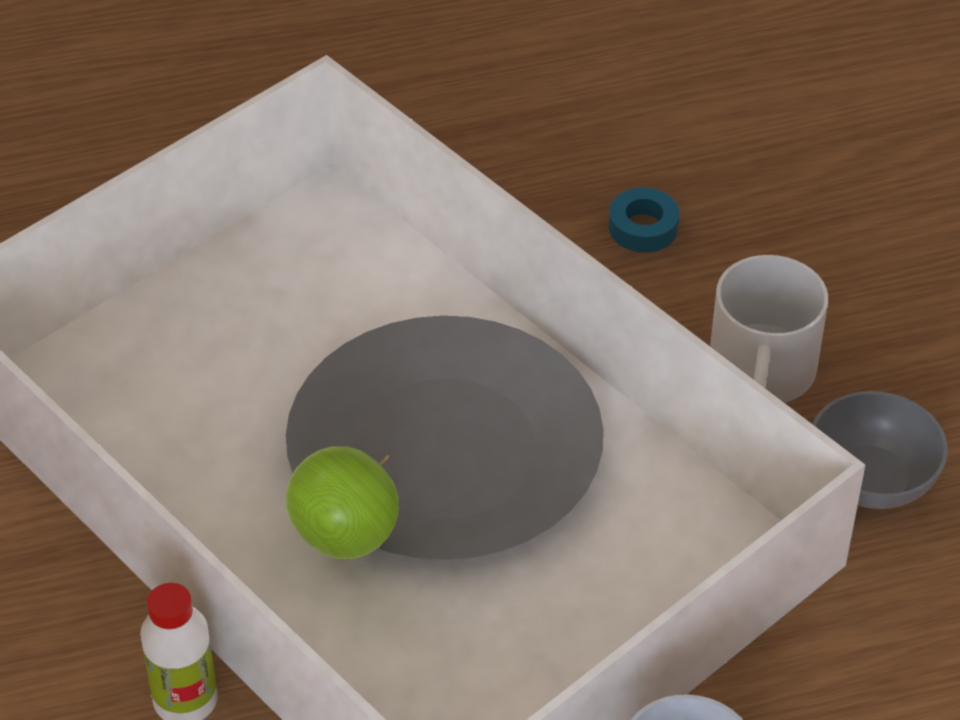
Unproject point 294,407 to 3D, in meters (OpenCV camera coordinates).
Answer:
(-0.145, 0.037, 1.836)

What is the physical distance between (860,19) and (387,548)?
0.77 meters

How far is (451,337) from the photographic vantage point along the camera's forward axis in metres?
1.89

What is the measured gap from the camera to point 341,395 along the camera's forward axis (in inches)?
73.16

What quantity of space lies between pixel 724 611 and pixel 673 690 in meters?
0.07

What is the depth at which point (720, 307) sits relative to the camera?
1.83m

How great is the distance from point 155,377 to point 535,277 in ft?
1.04

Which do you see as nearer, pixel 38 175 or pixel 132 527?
pixel 132 527

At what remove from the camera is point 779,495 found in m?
1.77

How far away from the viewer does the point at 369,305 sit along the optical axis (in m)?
1.94

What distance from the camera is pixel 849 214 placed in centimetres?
201.6

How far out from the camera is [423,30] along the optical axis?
217.6 centimetres

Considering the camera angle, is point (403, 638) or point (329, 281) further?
point (329, 281)

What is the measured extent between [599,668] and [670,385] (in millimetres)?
320

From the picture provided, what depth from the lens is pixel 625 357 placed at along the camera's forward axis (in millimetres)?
1842

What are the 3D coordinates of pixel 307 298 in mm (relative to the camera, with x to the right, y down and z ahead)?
(-143, -51, 1945)

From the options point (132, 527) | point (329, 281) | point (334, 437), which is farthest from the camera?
point (329, 281)
